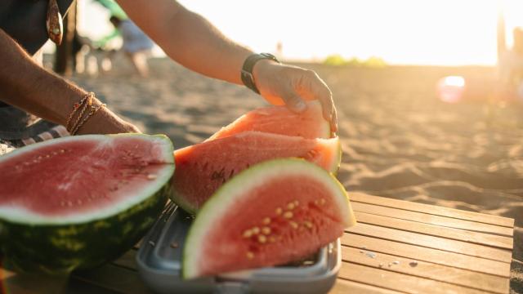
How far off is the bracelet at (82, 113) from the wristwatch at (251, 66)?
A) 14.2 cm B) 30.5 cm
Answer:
B
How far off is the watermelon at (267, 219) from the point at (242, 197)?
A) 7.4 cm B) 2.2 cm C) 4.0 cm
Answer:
C
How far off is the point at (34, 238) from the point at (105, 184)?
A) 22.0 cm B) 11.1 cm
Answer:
B
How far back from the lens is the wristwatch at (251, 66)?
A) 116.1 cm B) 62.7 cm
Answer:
A
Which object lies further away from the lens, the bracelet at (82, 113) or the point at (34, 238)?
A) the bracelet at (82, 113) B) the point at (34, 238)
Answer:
A
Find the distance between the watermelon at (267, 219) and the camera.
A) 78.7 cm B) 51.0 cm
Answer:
A
